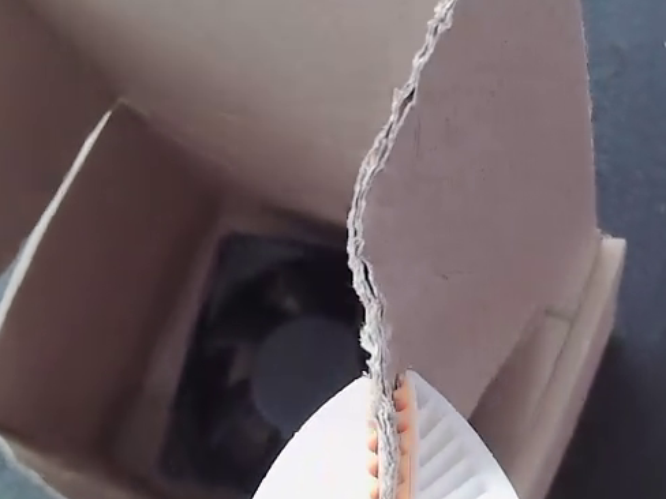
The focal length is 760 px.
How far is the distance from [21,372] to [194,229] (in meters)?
0.100

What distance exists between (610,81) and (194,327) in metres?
0.197

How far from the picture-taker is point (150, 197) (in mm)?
276

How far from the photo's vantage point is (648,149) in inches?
10.84

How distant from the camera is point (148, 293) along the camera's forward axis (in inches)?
11.30

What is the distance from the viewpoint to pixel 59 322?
24.6 centimetres

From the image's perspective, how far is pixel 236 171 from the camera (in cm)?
27.9

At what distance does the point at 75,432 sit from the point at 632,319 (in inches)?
8.33

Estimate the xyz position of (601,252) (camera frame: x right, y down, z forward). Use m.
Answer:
(0.067, 0.001, 0.180)

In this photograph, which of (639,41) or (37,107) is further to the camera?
(639,41)

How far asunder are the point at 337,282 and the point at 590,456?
0.110 meters

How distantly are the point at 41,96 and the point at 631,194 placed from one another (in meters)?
0.218

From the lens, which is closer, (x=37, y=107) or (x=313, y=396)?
(x=37, y=107)

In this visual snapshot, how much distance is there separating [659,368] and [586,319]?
0.091m

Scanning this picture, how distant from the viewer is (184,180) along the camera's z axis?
291 millimetres

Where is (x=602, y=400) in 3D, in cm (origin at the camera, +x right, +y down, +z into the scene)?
(9.4, 5.2, 24.5)

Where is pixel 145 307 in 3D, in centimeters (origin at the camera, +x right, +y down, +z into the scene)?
(-7.4, 2.2, 28.8)

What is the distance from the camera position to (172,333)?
30.2 cm

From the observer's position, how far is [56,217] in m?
0.237

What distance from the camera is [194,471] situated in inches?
10.45

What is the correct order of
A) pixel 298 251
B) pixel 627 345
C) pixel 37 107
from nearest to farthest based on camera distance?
pixel 37 107, pixel 627 345, pixel 298 251

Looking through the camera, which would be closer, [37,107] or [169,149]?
[37,107]

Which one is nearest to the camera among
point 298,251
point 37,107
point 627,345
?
point 37,107
